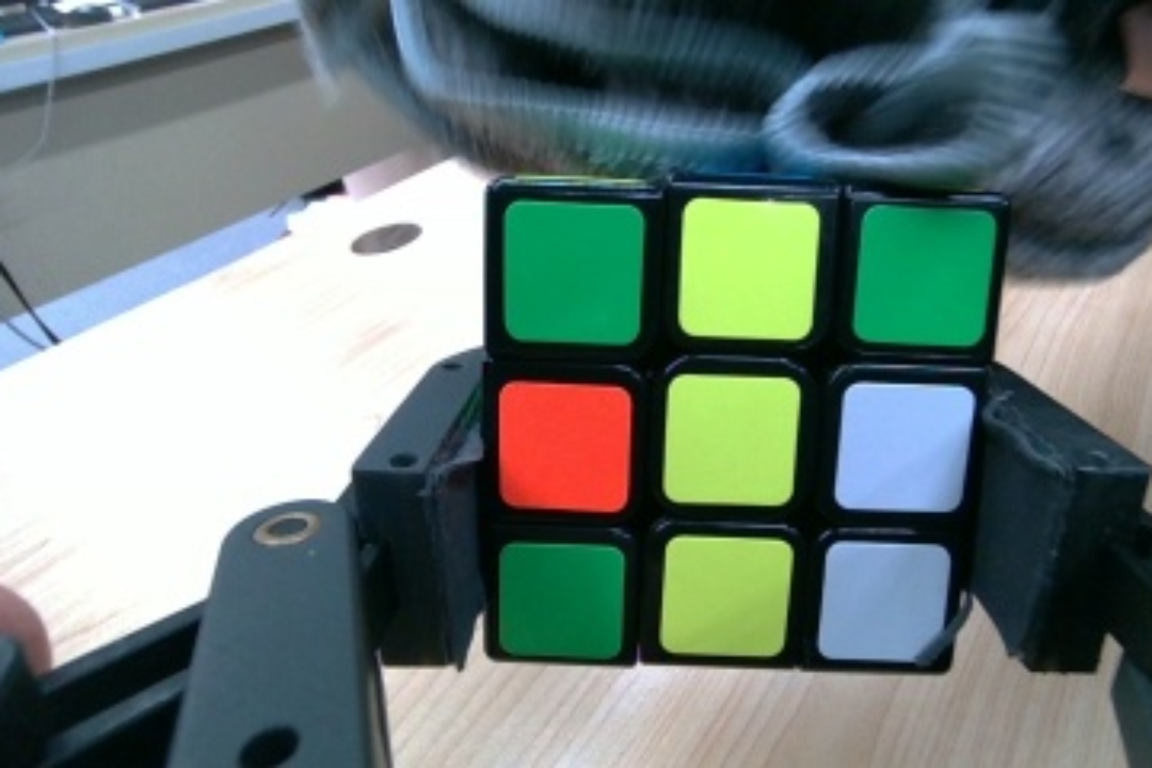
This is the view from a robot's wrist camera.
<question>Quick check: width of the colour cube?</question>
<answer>6.0 centimetres.</answer>
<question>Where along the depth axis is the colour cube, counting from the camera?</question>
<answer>8.4 centimetres.</answer>
